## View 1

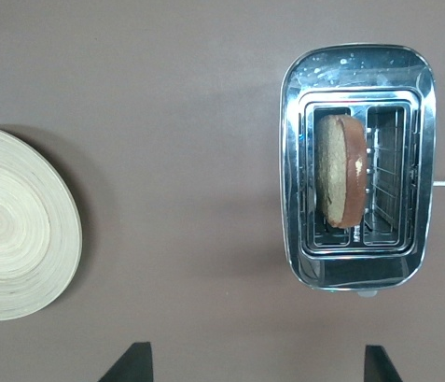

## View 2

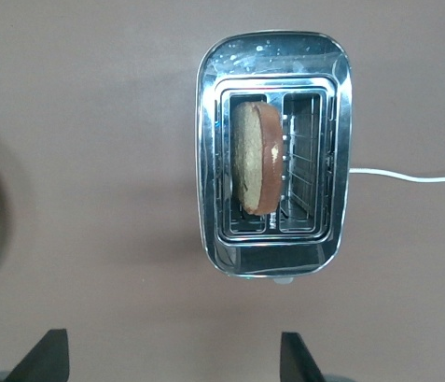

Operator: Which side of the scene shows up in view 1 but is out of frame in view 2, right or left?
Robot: Left
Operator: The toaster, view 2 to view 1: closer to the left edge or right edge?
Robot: Right edge
